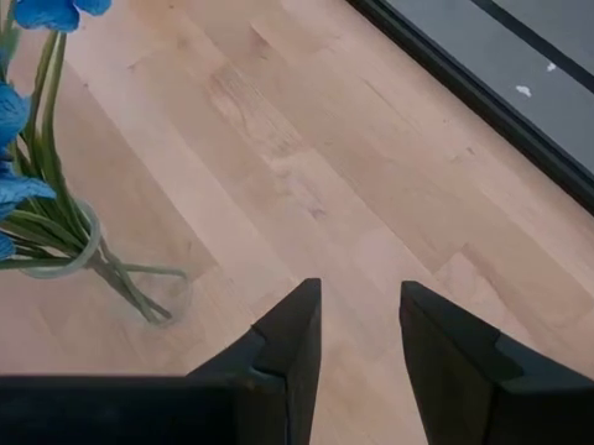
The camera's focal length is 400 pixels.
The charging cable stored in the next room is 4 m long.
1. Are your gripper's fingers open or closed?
Open
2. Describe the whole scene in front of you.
A light wooden surface fills most of the view, with blue flowers on green stems in a clear vase at the left. Two black gripper fingers reach in from the bottom edge, and a grey area with a black border is in the upper right corner.
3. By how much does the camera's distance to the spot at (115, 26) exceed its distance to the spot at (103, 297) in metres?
0.123m.
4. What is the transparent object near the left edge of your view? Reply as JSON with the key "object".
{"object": "vase"}
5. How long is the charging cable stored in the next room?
4 m
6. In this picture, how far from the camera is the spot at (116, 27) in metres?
0.479m.
